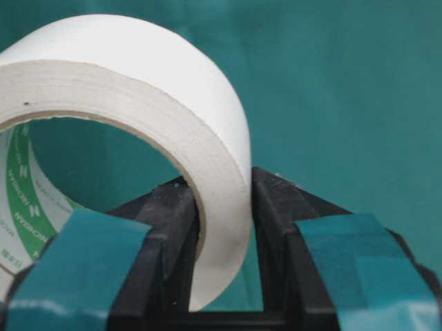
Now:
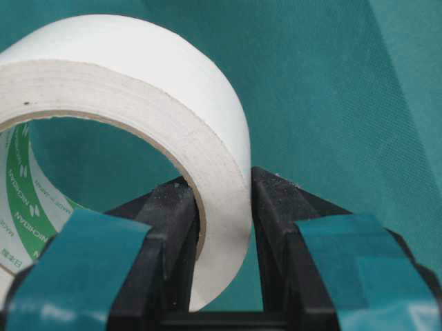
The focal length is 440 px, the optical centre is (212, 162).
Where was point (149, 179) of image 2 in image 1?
[327, 121]
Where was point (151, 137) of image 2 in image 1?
moved
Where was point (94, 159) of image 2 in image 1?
[288, 100]
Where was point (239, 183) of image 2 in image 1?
moved
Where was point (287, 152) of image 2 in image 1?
[439, 118]
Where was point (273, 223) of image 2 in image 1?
on the gripper
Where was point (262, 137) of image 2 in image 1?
[422, 104]
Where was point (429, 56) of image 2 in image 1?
out of view
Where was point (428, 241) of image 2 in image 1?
out of view
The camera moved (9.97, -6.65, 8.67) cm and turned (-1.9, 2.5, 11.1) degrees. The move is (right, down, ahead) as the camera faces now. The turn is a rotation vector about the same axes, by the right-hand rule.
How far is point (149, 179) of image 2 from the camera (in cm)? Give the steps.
Match in image 1: (327, 121)
Lens distortion: small
Corrected for the turn = (327, 121) rotated by (1.9, -2.5, -11.1) degrees = (296, 87)
Disparity in x = 296 - 149 = 147 px
Pixels from centre = 296 - 212 = 84 px
Depth = (focal length * move right - pixels from centre * move ahead) / disparity = (440 * 9.97 - 84 * 8.67) / 147 = (4386.8 - 728.28) / 147 = 3658.52 / 147 = 24.9 cm
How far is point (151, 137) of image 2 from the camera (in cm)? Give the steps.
Match in image 1: it moved, so can't triangulate
Depth ≈ 11.8 cm
